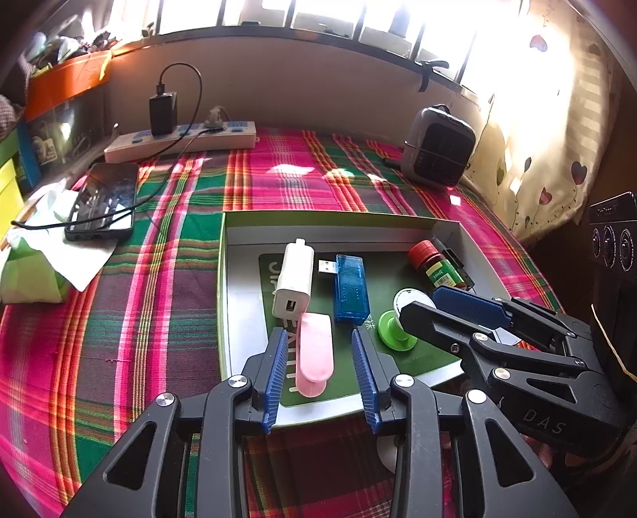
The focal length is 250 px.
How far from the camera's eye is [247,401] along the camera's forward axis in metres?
0.073

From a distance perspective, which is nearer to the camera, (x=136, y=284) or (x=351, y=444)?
(x=351, y=444)

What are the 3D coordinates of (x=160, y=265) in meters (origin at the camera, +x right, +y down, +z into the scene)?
(-0.126, -0.005, 0.169)

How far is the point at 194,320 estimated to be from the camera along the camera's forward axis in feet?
0.487

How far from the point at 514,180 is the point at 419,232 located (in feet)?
1.591

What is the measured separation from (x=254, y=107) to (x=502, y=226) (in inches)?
21.83

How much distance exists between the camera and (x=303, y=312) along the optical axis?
15.0 cm

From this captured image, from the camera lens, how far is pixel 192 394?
0.117 metres

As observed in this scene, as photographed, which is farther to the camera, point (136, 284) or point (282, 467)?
point (136, 284)

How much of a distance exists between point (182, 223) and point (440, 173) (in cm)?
38.3

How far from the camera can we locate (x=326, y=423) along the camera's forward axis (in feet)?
0.403

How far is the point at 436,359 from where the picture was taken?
164 mm

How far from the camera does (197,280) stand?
168 millimetres

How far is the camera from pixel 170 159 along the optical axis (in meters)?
0.283

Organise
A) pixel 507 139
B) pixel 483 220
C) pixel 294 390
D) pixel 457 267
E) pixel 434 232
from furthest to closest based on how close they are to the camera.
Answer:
pixel 507 139 → pixel 483 220 → pixel 434 232 → pixel 457 267 → pixel 294 390

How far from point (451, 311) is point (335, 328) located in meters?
0.084

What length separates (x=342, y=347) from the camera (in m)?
0.158

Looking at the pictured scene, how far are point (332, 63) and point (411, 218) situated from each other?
1.315 ft

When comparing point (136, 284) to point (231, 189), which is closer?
point (136, 284)

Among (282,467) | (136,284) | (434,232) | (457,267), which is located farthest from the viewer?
(434,232)

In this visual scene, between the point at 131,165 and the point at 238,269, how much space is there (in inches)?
9.89

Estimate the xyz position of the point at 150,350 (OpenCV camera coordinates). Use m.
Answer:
(-0.108, 0.051, 0.126)

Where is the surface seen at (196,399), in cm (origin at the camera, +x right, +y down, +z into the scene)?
(-4.3, 4.5, 7.1)
